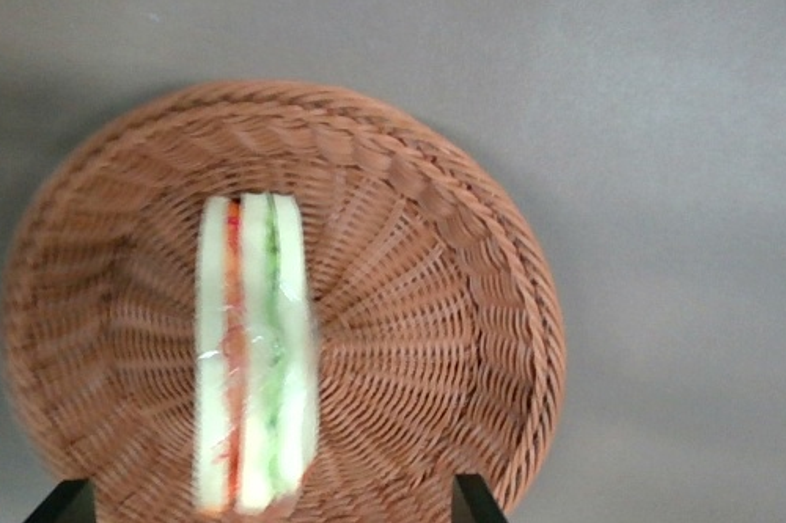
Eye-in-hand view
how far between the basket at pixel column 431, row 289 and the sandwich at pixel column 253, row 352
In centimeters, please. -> 10.9 cm
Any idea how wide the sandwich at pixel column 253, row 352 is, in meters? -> 0.056 m
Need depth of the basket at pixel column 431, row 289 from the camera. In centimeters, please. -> 33.6 cm
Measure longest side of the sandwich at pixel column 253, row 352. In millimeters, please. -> 153 mm
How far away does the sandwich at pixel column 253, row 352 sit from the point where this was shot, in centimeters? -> 27.8 cm
